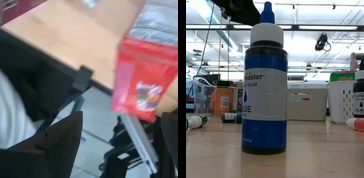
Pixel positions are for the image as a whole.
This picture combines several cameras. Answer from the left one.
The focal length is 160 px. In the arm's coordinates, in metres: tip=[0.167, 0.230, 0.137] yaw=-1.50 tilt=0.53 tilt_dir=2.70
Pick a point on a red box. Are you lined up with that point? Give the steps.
Red box: pixel (151, 64)
Spot straight below the gripper: (132, 92)
Gap right in the picture ≈ 0.010 m
Gap up in the picture ≈ 0.026 m
Picture right, in the arm's axes = (cos(yaw), sin(yaw)) = (cos(-1.50), sin(-1.50)) = (0.071, -0.997)
Picture up, in the arm's axes = (-sin(yaw), cos(yaw)) = (0.997, 0.071)
Move = gap right * picture right + gap up * picture up = 0.010 * (0.071, -0.997) + 0.026 * (0.997, 0.071) = (0.027, -0.008) m
Goal = tip + move = (0.167, 0.230) + (0.027, -0.008) = (0.194, 0.222) m
Length of the move = sqrt(0.027^2 + (-0.008)^2) = 0.028 m
Lined up (within 0.02 m)? 0.028 >= 0.02, so no
